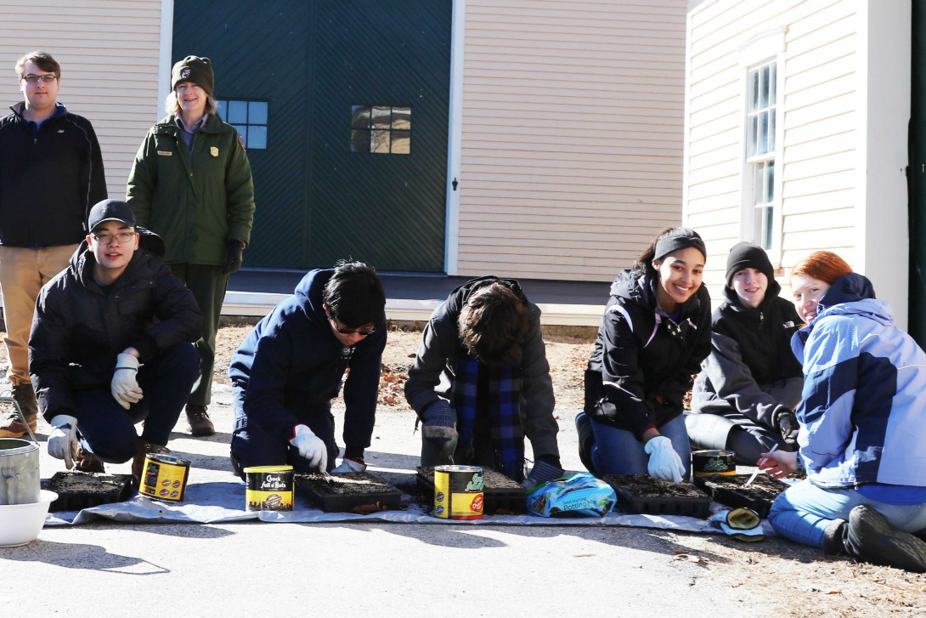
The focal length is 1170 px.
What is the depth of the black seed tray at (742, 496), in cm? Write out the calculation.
Endpoints: (697, 478), (772, 503)
Real size ≈ 29.3 cm
Size in pixels = √((772 - 697)² + (503 - 478)²) = 79 px
Distance = focal length · real size / size in pixels = 1170 · 29.3 / 79 = 433.9 cm
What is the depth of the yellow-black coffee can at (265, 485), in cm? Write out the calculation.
Endpoints: (246, 488), (294, 488)
Real size ≈ 17.0 cm
Size in pixels = 294 - 246 = 48 px
Distance = focal length · real size / size in pixels = 1170 · 17.0 / 48 = 414.4 cm
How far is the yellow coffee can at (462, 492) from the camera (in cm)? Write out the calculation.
Endpoints: (458, 464), (458, 519)
Real size ≈ 19.3 cm
Size in pixels = 519 - 464 = 55 px
Distance = focal length · real size / size in pixels = 1170 · 19.3 / 55 = 410.6 cm
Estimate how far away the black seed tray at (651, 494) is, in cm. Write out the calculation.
Endpoints: (616, 493), (711, 499)
Real size ≈ 34.3 cm
Size in pixels = √((711 - 616)² + (499 - 493)²) = 95 px
Distance = focal length · real size / size in pixels = 1170 · 34.3 / 95 = 422.4 cm
